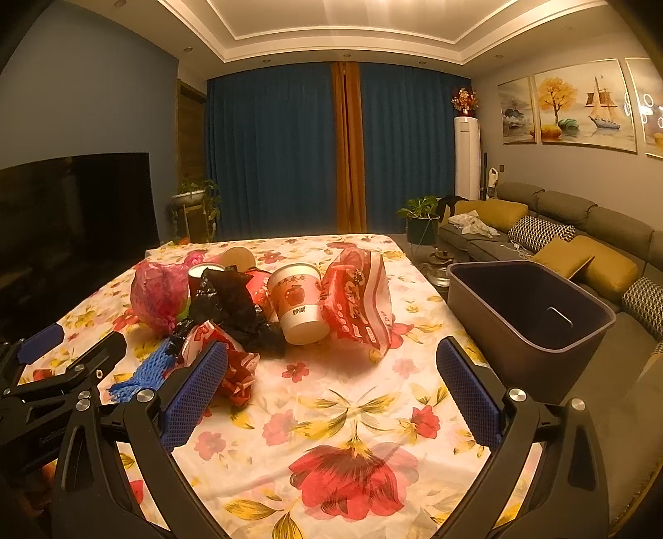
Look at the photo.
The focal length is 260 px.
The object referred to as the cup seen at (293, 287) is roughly 9.7 centimetres long.
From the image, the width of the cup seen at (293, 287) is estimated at 5.3 centimetres.
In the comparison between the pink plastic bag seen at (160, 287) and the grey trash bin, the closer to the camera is the pink plastic bag.
